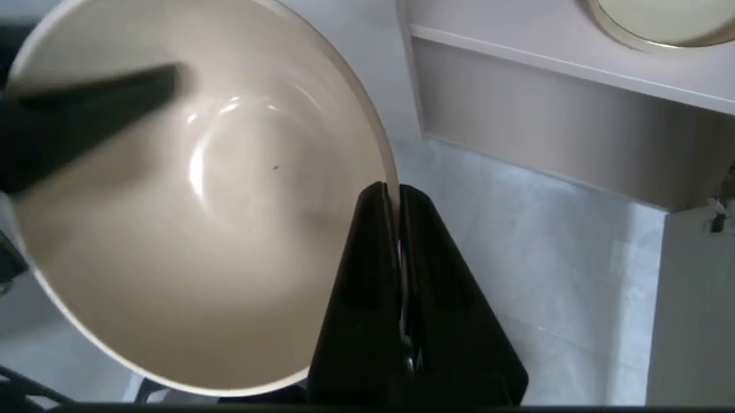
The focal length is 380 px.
more distant: point (574, 387) or point (139, 133): point (574, 387)
point (111, 193)/point (59, 87) farther from lens: point (111, 193)
point (153, 278) depth (from camera) (cm): 19
viewer distance to point (219, 219) (cm): 21
point (134, 273) z distance from camera (cm): 18
distance from point (219, 219) to point (111, 193) (cm): 5
